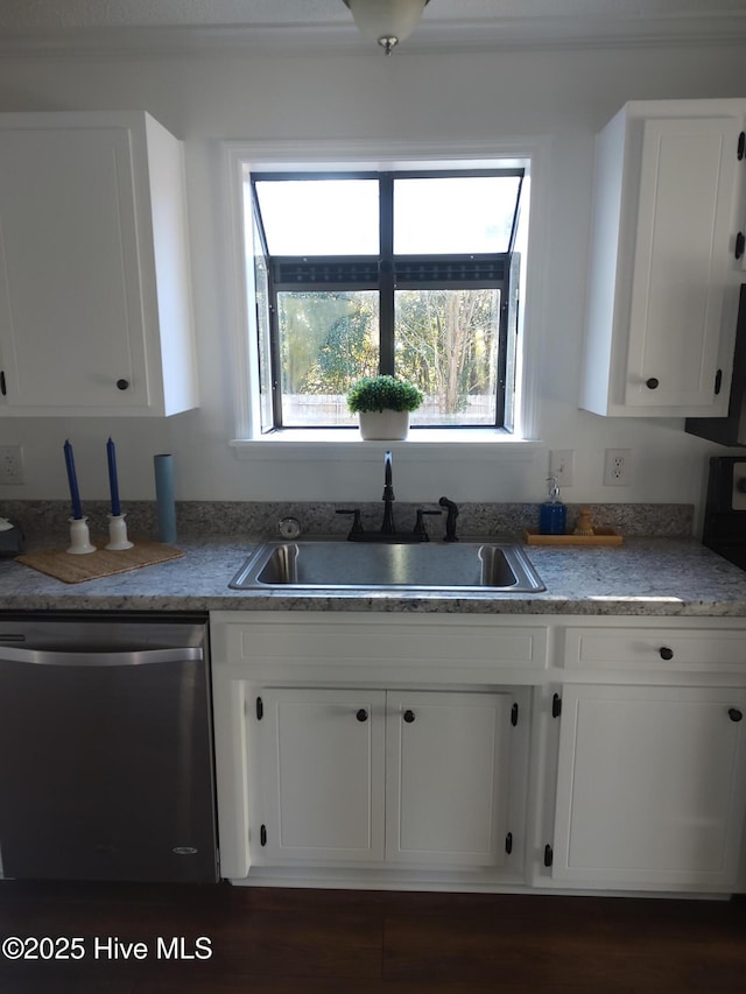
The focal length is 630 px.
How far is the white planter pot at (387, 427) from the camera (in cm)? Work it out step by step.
Edge pixels: (359, 425), (410, 425)
True size: about 17.2 cm
Apparent size = 410 - 359 = 51 px
Distance = focal length * true size / apparent size = 630 * 17.2 / 51 = 212.5 cm
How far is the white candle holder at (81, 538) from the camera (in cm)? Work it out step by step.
Edge pixels: (82, 517), (81, 555)
True size: about 11.5 cm
Apparent size = sqrt((82 - 81)^2 + (555 - 517)^2) = 38 px
Distance = focal length * true size / apparent size = 630 * 11.5 / 38 = 190.7 cm
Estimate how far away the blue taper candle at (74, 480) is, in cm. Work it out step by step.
Edge pixels: (68, 440), (78, 520)
True size: about 24.4 cm
Apparent size = sqrt((78 - 68)^2 + (520 - 440)^2) = 81 px
Distance = focal length * true size / apparent size = 630 * 24.4 / 81 = 189.8 cm
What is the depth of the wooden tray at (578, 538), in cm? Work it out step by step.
Edge pixels: (524, 539), (622, 538)
True size: about 32.0 cm
Apparent size = sqrt((622 - 524)^2 + (539 - 538)^2) = 98 px
Distance = focal length * true size / apparent size = 630 * 32.0 / 98 = 205.7 cm
